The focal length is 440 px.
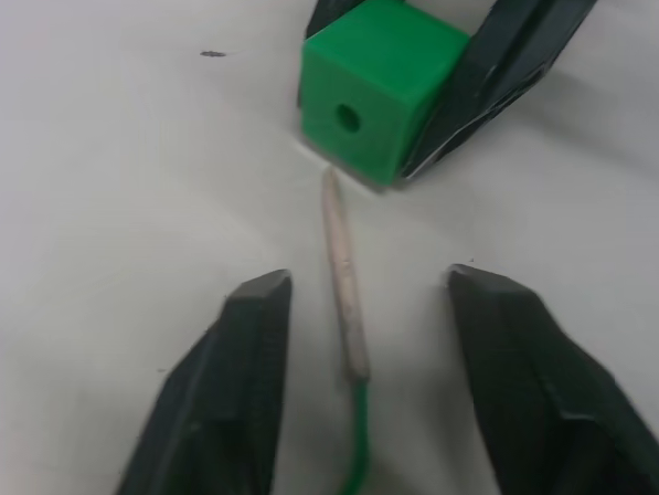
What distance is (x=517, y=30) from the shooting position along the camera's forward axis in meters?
0.088

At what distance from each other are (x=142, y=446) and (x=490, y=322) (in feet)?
0.187

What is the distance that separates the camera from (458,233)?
4.27 inches

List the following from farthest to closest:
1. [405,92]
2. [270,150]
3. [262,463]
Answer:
[270,150], [405,92], [262,463]

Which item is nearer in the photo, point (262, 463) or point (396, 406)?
point (262, 463)

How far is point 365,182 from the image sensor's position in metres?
0.115

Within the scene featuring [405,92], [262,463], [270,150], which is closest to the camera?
[262,463]

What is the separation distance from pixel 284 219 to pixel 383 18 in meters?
0.053

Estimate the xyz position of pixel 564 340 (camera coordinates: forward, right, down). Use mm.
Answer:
(67, 36, 14)

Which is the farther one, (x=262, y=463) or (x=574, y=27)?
(x=574, y=27)

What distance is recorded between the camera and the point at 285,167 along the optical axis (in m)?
0.118

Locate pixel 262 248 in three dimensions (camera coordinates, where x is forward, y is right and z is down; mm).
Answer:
(107, -17, 0)

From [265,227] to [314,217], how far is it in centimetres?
1.3

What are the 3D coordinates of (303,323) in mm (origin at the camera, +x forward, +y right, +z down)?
(98, -6, 17)

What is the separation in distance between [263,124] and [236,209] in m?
0.028

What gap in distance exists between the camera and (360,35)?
0.317 feet

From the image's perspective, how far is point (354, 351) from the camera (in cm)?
9.2

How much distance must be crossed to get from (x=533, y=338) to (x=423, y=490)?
3.8 centimetres

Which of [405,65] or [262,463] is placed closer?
[262,463]

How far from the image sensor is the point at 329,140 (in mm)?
112

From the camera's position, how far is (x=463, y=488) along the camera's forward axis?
8.2 centimetres

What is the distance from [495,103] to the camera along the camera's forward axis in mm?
97
